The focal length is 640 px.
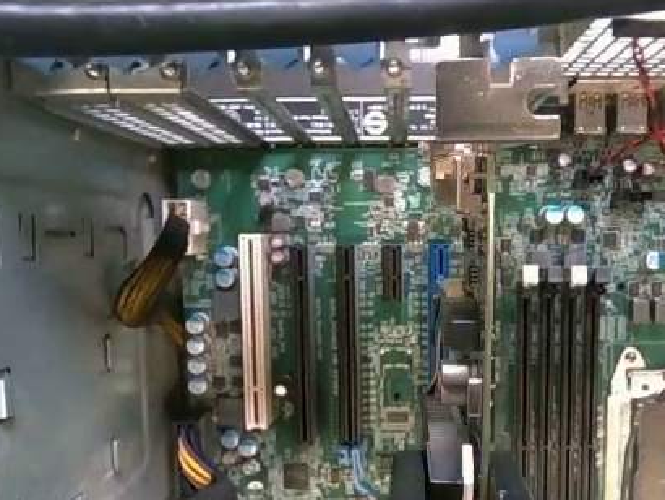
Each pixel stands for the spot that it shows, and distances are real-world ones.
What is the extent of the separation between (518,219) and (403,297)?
62 millimetres

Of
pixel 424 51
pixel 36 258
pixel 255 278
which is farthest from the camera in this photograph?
pixel 255 278

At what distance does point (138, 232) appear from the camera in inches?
10.79

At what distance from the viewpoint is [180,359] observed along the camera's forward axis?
308 millimetres

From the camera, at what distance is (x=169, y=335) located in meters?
0.297

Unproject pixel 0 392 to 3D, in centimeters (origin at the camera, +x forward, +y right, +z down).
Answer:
(17.6, -8.7, 3.8)

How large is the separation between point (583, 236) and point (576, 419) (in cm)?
8.4

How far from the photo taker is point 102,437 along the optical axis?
0.236 m

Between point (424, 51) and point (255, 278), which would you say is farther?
point (255, 278)

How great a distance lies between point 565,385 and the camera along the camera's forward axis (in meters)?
0.275

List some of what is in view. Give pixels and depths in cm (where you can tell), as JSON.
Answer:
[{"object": "black cable", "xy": [375, 17]}, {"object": "motherboard", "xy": [391, 216], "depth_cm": 28.7}, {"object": "gpu", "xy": [450, 432], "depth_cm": 14.7}, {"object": "silver bracket", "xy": [495, 101]}]

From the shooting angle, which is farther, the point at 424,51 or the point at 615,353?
the point at 615,353

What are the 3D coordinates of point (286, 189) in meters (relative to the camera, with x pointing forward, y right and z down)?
(0.292, -0.020, -0.027)

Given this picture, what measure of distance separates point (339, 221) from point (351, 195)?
0.013 meters

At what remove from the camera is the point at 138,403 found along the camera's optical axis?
0.265 metres

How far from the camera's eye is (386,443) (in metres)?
0.287

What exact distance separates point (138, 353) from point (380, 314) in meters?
0.103

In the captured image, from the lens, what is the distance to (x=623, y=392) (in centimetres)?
27.4
